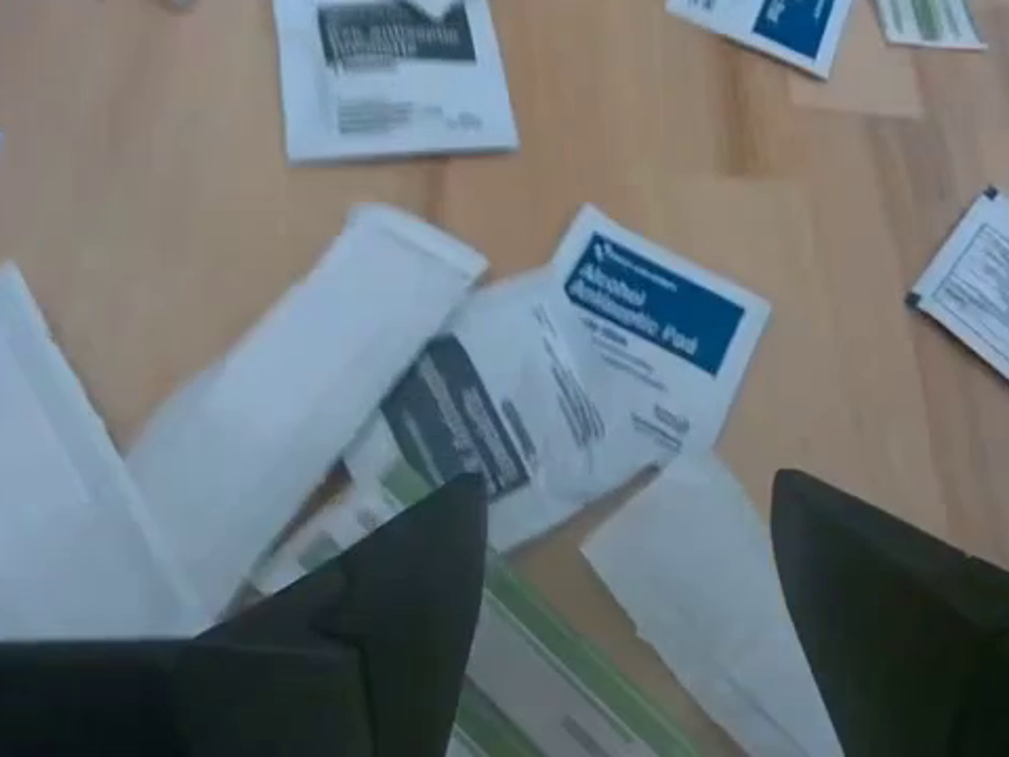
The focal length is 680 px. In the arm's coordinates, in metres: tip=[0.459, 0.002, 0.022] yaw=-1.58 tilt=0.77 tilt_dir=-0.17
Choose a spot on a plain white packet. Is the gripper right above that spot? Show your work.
Plain white packet: pixel (692, 568)
Going straight down, the gripper lands at: (601, 529)
Offset right in the image ~ 0.018 m
Offset up in the image ~ -0.007 m
Image right, in the arm's axes = (cos(yaw), sin(yaw)) = (cos(-1.58), sin(-1.58)) = (-0.009, -1.000)
Image up, in the arm's axes = (-sin(yaw), cos(yaw)) = (1.000, -0.009)
Move = offset right * image right + offset up * image up = 0.018 * (-0.009, -1.000) + (-0.007) * (1.000, -0.009) = (-0.007, -0.018) m
Goal = tip + move = (0.459, 0.002) + (-0.007, -0.018) = (0.452, -0.016) m
Distance to move = sqrt((-0.007)**2 + (-0.018)**2) = 0.019 m
Lined up (within 0.02 m)? 0.019 < 0.02, so yes
